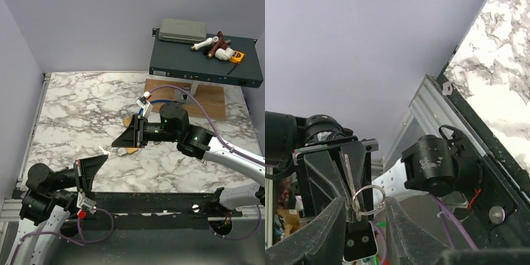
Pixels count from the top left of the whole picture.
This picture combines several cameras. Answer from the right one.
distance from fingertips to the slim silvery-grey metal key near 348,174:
0.07 metres
